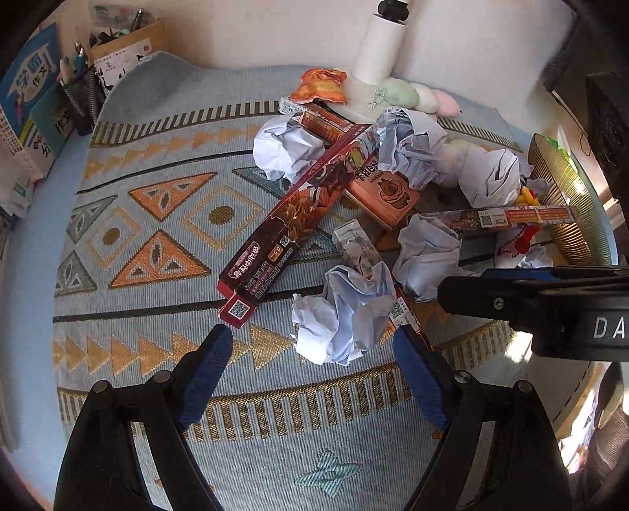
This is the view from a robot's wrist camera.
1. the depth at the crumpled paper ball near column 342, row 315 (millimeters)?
Roughly 103 mm.
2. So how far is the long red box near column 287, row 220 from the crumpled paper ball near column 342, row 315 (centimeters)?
Roughly 7 cm.
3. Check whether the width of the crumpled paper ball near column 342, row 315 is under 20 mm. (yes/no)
No.
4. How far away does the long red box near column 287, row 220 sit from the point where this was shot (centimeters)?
Roughly 14 cm.
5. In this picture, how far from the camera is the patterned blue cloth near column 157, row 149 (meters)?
Roughly 0.18 m.
